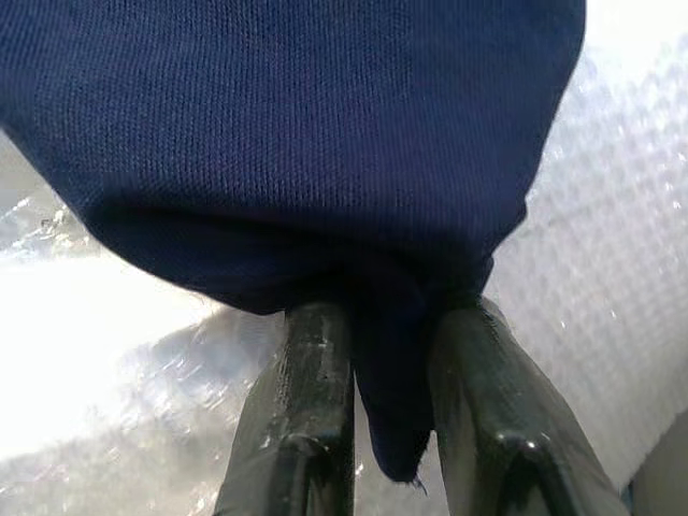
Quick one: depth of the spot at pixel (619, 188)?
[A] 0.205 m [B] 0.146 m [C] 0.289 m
[B]

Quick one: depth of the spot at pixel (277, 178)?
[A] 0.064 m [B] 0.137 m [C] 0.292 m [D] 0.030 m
[A]

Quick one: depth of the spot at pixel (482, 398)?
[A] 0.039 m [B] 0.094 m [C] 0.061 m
[C]

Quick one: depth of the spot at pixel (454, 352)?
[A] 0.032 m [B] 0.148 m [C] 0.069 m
[C]

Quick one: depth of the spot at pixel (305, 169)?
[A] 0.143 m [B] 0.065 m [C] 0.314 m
[B]

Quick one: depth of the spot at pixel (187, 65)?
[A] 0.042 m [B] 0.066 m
[B]

